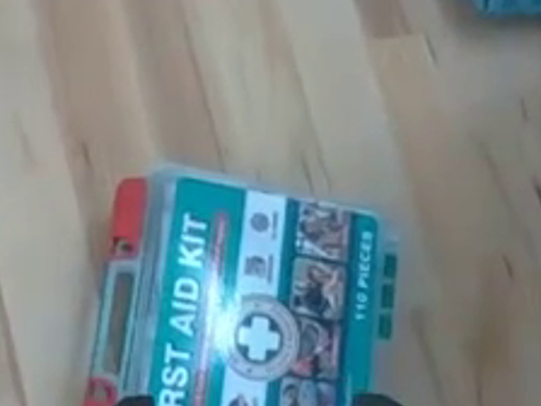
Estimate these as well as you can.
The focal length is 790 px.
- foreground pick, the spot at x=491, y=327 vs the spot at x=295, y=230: the spot at x=295, y=230
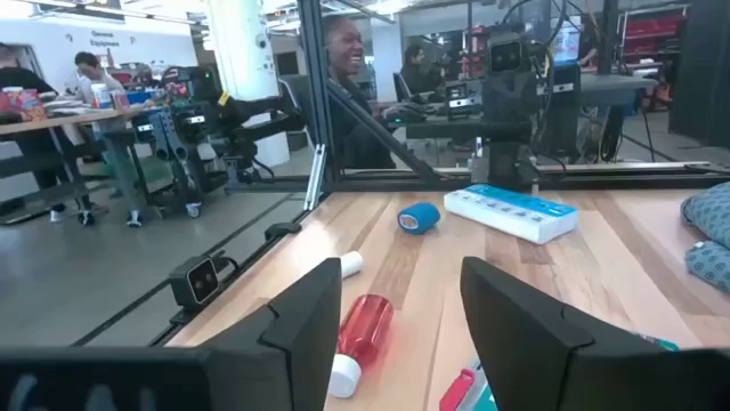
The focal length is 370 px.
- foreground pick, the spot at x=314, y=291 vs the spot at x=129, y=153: the spot at x=314, y=291
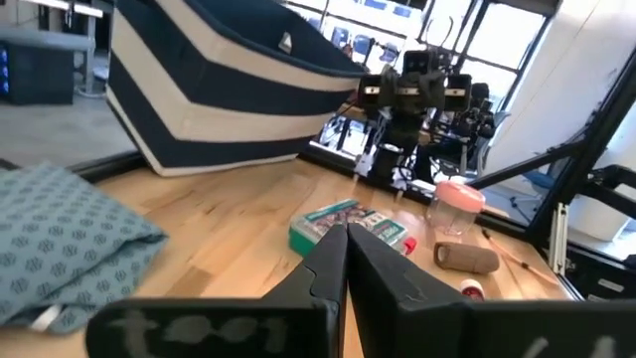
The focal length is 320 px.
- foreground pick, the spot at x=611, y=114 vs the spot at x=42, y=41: the spot at x=611, y=114
